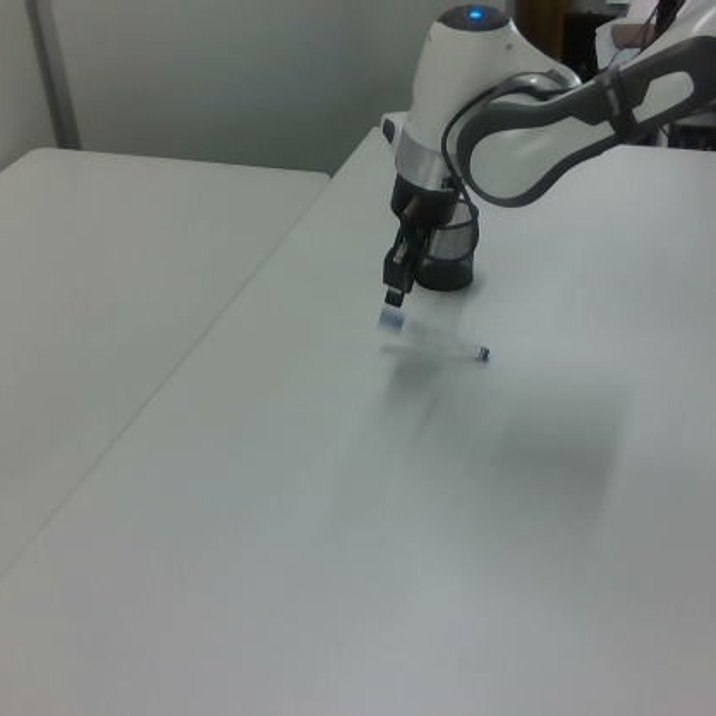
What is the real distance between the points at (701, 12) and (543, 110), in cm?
15.1
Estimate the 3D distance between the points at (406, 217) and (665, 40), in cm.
34.6
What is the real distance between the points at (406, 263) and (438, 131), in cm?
15.6
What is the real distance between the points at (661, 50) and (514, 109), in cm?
13.7
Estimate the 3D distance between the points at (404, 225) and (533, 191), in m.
0.21
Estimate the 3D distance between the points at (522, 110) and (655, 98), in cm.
11.8
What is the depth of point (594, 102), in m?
0.93
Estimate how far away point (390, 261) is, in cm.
117.9
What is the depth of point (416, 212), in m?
1.16
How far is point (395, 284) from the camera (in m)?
1.22
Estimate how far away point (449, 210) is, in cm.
116.4
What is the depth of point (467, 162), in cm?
99.9
